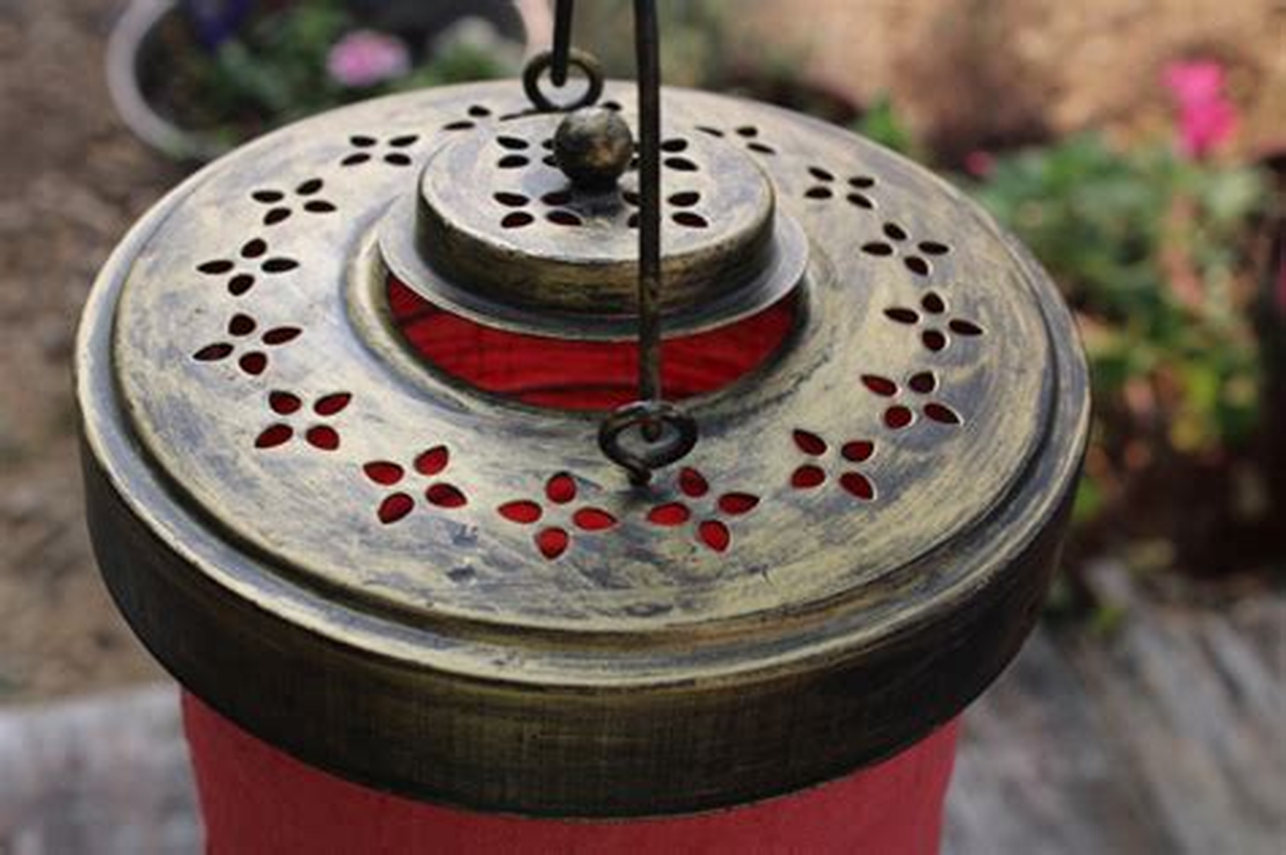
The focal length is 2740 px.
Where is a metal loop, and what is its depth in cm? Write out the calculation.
Pixel: (655, 432)
Edge pixels: (600, 446), (695, 430)
Size in the image = sqrt((695 - 600)^2 + (446 - 430)^2) = 96 px
Real size ≈ 1.8 cm
Distance from the camera = focal length * real size / size in the image = 2740 * 1.8 / 96 = 51.4 cm
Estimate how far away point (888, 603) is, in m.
0.515
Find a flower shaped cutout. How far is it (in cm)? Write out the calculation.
Pixel: (557, 517)
Edge pixels: (497, 511), (617, 522)
Size in the image = sqrt((617 - 497)^2 + (522 - 511)^2) = 121 px
Real size ≈ 2.3 cm
Distance from the camera = focal length * real size / size in the image = 2740 * 2.3 / 121 = 52.1 cm
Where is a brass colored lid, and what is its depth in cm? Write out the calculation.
Pixel: (641, 590)
Edge pixels: (88, 435), (1073, 484)
Size in the image = sqrt((1073 - 88)^2 + (484 - 435)^2) = 986 px
Real size ≈ 19.2 cm
Distance from the camera = focal length * real size / size in the image = 2740 * 19.2 / 986 = 53.4 cm
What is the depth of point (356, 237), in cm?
59.6
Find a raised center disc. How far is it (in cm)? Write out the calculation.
Pixel: (587, 234)
Edge pixels: (386, 229), (804, 245)
Size in the image = sqrt((804 - 386)^2 + (245 - 229)^2) = 418 px
Real size ≈ 8.4 cm
Distance from the camera = focal length * real size / size in the image = 2740 * 8.4 / 418 = 55.1 cm
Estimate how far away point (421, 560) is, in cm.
51.3
